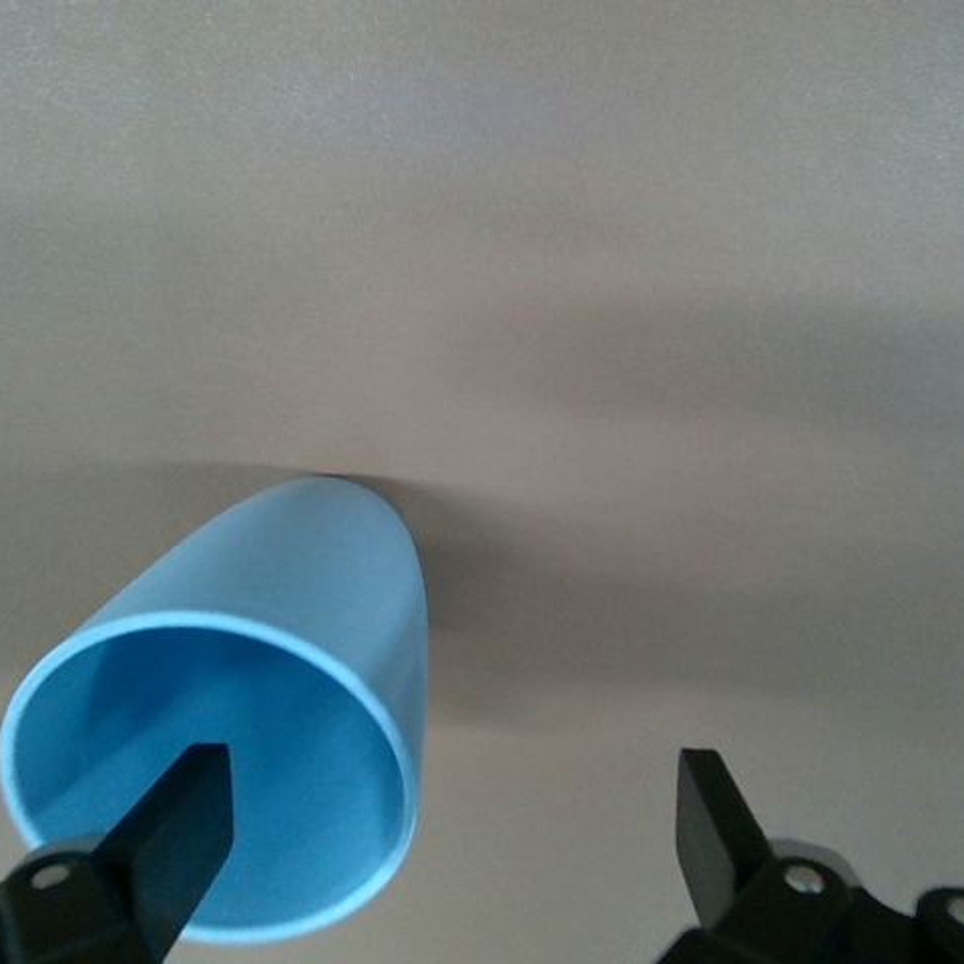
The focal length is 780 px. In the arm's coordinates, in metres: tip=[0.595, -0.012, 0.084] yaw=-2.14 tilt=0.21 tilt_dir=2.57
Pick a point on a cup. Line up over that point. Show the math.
Cup: pixel (316, 583)
Where the gripper would land: (476, 582)
Error right in the picture ≈ -0.030 m
Error up in the picture ≈ 0.039 m
Picture right, in the arm's axes = (cos(yaw), sin(yaw)) = (cos(-2.14), sin(-2.14)) = (-0.539, -0.842)
Picture up, in the arm's axes = (-sin(yaw), cos(yaw)) = (0.842, -0.539)
Move = error right * picture right + error up * picture up = -0.030 * (-0.539, -0.842) + 0.039 * (0.842, -0.539) = (0.049, 0.004) m
Goal = tip + move = (0.595, -0.012) + (0.049, 0.004) = (0.644, -0.008) m
Length of the move = sqrt(0.049^2 + 0.004^2) = 0.049 m
Already lined up (within 0.02 m)? 0.049 >= 0.02, so no
